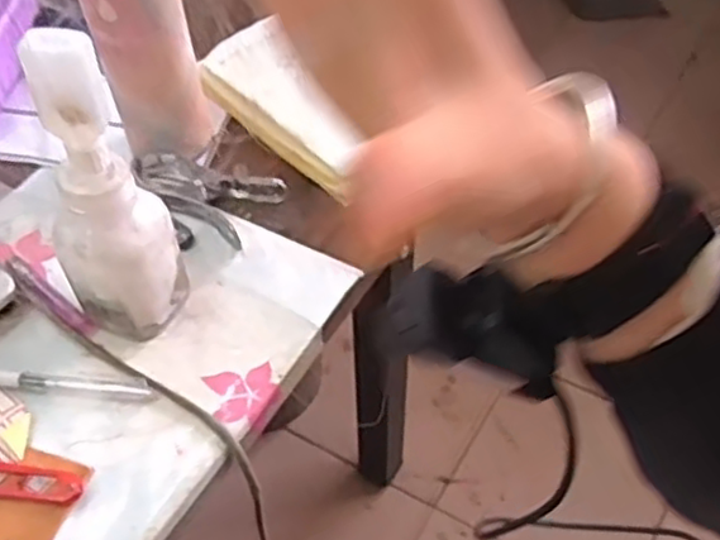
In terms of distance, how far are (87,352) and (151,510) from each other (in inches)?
4.84

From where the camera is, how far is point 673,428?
290mm

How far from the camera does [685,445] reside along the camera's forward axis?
0.291 metres

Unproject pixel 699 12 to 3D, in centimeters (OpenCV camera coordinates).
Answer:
(77.8, -58.0, 184.2)

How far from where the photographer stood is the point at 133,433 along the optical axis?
19.19 inches

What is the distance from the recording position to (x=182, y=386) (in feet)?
1.660

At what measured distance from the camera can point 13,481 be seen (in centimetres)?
46.6

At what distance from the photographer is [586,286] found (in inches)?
9.76

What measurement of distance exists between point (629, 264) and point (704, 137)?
152.1 cm

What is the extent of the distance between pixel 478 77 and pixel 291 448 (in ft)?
3.433

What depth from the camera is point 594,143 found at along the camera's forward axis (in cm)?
23.3

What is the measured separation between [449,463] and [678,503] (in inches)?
35.10

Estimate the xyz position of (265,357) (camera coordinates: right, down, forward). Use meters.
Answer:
(-0.060, 0.059, 0.521)

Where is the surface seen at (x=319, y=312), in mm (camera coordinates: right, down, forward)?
(-26, 31, 542)

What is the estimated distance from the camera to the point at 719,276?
0.243 metres

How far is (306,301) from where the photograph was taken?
0.548 m
